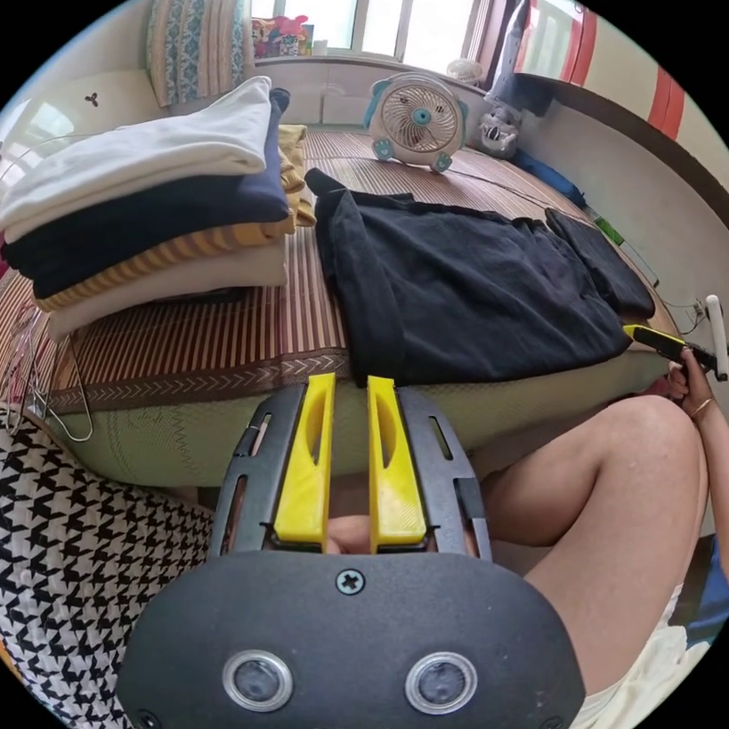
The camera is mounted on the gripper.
From the camera's viewpoint, the farther of the spot at x=182, y=213 and the spot at x=392, y=540 is the spot at x=182, y=213.
From the camera's viewpoint, the farther of the spot at x=240, y=275 and the spot at x=414, y=291 is the spot at x=414, y=291.
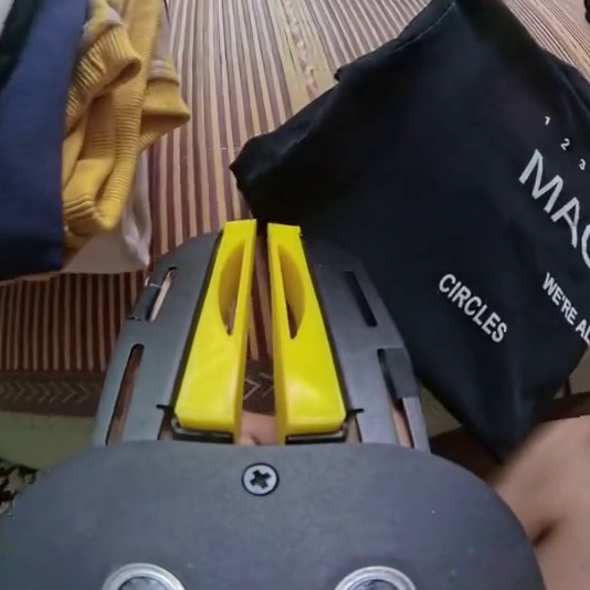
From the camera's viewpoint, the farther of the spot at x=37, y=244 and the spot at x=417, y=324 is the spot at x=417, y=324.
From the camera's viewpoint, the farther of the spot at x=151, y=165 and the spot at x=177, y=305 is the spot at x=151, y=165.
